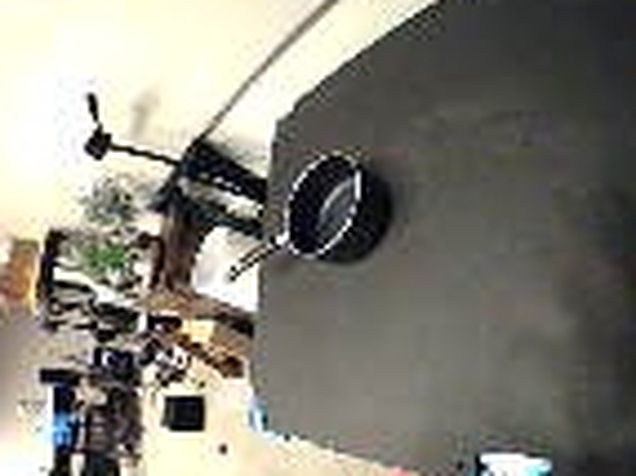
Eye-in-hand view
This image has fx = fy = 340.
For this image, determine the depth of the spot at (189, 113). A rough figure will do.

Approximately 1082 mm.

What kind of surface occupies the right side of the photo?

It is a dark grey, largely bare tabletop.

Is the spot at (33, 193) farther from the camera than the spot at (473, 340)? Write 1 for yes and 0 for no.

1

Looking at this photo, is the black container located at (326, 211) or the spot at (375, 233) farther from where the picture was taken?

The black container located at (326, 211).

In this photo, does the spot at (171, 206) lie less than 2000 mm from the point the shot was taken from? Write 1 for yes and 0 for no.

1

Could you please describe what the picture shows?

The picture shows a blurry, tilted view of a dark pot with a shiny rim on a grey table, with a green plant, assorted dark items and a pale wall beyond it.

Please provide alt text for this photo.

A dark pot with a handle rests near the edge of a grey table, with a cluttered room in the background.

